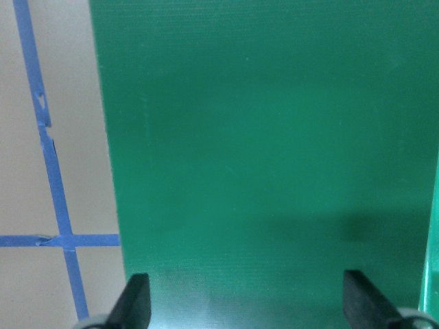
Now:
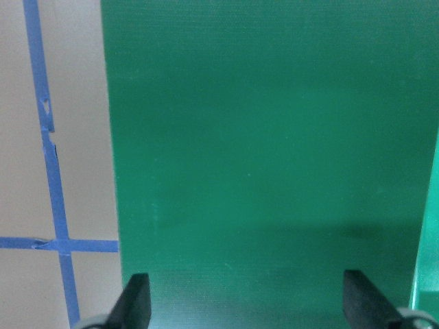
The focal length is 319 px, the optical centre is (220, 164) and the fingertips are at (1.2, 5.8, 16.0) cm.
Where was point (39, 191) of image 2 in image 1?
[40, 188]
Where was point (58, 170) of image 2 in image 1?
[58, 165]
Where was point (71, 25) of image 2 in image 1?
[62, 14]
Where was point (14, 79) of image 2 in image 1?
[8, 74]
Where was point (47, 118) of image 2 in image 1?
[43, 113]
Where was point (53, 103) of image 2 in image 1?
[49, 97]
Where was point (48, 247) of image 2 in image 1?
[52, 244]
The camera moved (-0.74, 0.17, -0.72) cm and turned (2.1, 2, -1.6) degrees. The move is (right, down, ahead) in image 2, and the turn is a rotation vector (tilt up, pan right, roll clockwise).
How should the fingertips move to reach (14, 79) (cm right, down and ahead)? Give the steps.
In image 1: (8, 74)
Lens distortion: small
Without the rotation = (8, 74) rotated by (-2.1, -2, 1.6) degrees = (-4, 78)
Parallax in x = -4 − 14 = -18 px
Pixels from centre = -4 − 220 = -224 px
Depth = (focal length × move right − pixels from centre × move ahead) / parallax = (319 × (-0.74) − (-224) × (-0.72)) / (-18) = (-236.06 − 161.28) / (-18) = -397.34 / (-18) = 22.1 cm
Right of the camera ≈ -14.4 cm
Down from the camera ≈ -6.0 cm
Offset = (right, down, depth) − fingertips = (-14.4, -6.0, 22.1) − (1.2, 5.8, 16.0) = (-15.6, -11.8, 6.1) cm
Would the fingertips close on that exact spot? no
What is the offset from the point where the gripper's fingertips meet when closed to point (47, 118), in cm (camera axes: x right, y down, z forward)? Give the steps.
In image 1: (43, 113)
Lens distortion: small
Without the rotation = (43, 113) rotated by (-2.1, -2, 1.6) degrees = (31, 119)
Parallax in x = 31 − 47 = -16 px
Pixels from centre = 31 − 220 = -189 px
Depth = (focal length × move right − pixels from centre × move ahead) / parallax = (319 × (-0.74) − (-189) × (-0.72)) / (-16) = (-236.06 − 136.08) / (-16) = -372.14 / (-16) = 23.3 cm
Right of the camera = (x − centre x) × depth / focal length = (47 − 220) × 23.3 / 319 = -12.6 cm
Down from the camera = (y − centre y) × depth / focal length = (118 − 164) × 23.3 / 319 = -3.4 cm
Offset = (right, down, depth) − fingertips = (-12.6, -3.4, 23.3) − (1.2, 5.8, 16.0) = (-13.8, -9.2, 7.3) cm
Would the fingertips close on that exact spot? no
